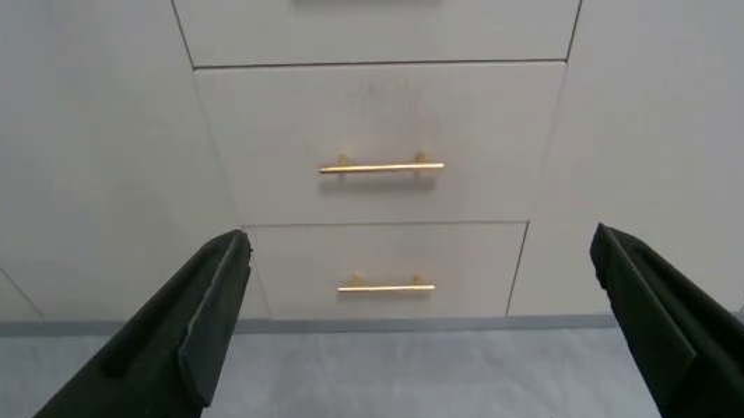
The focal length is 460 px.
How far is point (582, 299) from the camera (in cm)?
83.2
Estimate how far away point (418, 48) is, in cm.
49.5
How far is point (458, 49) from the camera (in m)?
0.50
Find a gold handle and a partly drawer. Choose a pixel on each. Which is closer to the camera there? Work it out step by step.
Gold handle: at (421, 165), depth ≈ 59.0 cm
Partly drawer: at (253, 32), depth ≈ 47.9 cm
Depths: 47.9 < 59.0
Closer to the camera: partly drawer
